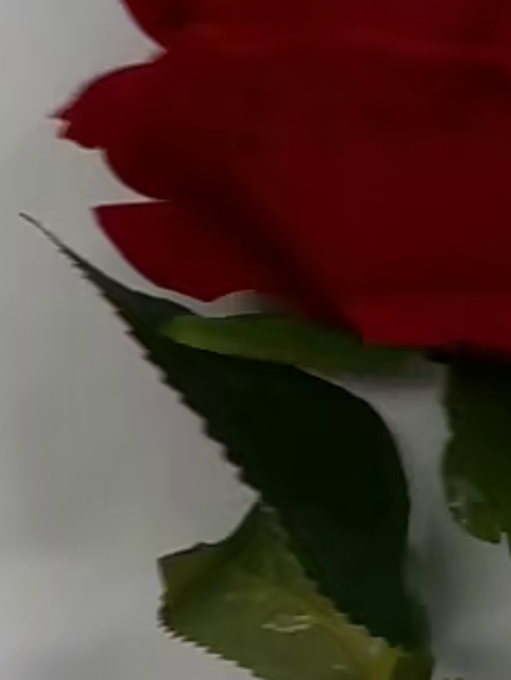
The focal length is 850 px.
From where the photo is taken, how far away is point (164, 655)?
0.142 meters

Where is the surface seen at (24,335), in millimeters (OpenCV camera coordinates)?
(-35, -1, 134)

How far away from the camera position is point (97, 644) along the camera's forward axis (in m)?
0.140

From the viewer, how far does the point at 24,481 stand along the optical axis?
140 millimetres

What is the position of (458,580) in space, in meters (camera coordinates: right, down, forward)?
(0.033, 0.039, 0.136)

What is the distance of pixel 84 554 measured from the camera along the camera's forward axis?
0.138 m

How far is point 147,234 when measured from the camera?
135mm

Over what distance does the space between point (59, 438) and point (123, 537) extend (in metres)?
0.019

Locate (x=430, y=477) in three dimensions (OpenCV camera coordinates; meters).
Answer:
(0.028, 0.022, 0.136)

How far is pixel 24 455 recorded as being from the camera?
5.48 inches

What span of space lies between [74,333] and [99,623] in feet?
0.154

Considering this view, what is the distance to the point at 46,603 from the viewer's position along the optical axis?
0.142 m

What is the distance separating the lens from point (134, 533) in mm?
137

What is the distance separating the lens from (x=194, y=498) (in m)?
0.136
